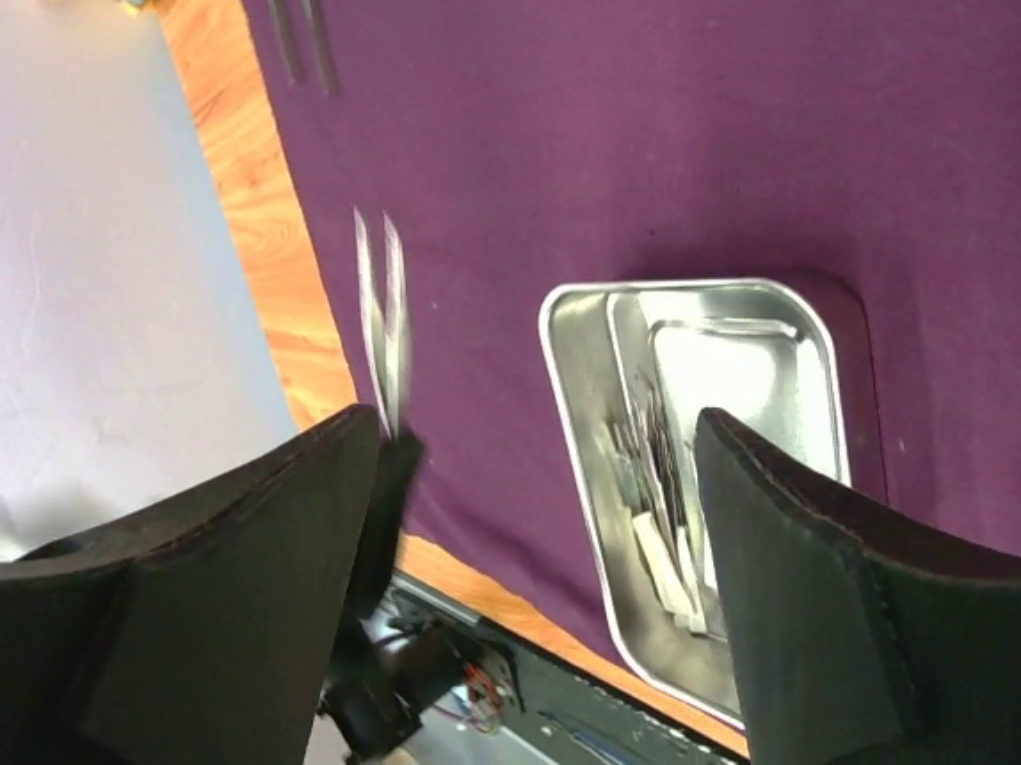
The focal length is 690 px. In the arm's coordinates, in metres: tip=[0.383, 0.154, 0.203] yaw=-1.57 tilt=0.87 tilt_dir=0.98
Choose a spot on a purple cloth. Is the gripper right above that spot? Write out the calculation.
Purple cloth: pixel (886, 102)
Spot straight below the gripper: (879, 246)
Error right in the image ≈ -0.006 m
Error up in the image ≈ 0.053 m
Image right, in the arm's axes = (cos(yaw), sin(yaw)) = (cos(-1.57), sin(-1.57)) = (0.001, -1.000)
Image up, in the arm's axes = (-sin(yaw), cos(yaw)) = (1.000, 0.001)
Move = error right × image right + error up × image up = -0.006 × (0.001, -1.000) + 0.053 × (1.000, 0.001) = (0.053, 0.006) m
New position = tip + move = (0.383, 0.154) + (0.053, 0.006) = (0.436, 0.160) m
Distance to move = √(0.053² + 0.006²) = 0.053 m
Lined up (within 0.02 m)? 0.053 ≥ 0.02, so no
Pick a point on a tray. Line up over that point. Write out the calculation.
Tray: pixel (740, 346)
Spot straight below the gripper: (879, 246)
Error right in the image ≈ -0.055 m
Error up in the image ≈ -0.062 m
Image right, in the arm's axes = (cos(yaw), sin(yaw)) = (cos(-1.57), sin(-1.57)) = (0.001, -1.000)
Image up, in the arm's axes = (-sin(yaw), cos(yaw)) = (1.000, 0.001)
Move = error right × image right + error up × image up = -0.055 × (0.001, -1.000) + (-0.062) × (1.000, 0.001) = (-0.062, 0.055) m
New position = tip + move = (0.383, 0.154) + (-0.062, 0.055) = (0.321, 0.209) m
Distance to move = √((-0.062)² + 0.055²) = 0.083 m
Lined up already (within 0.02 m)? 0.083 ≥ 0.02, so no
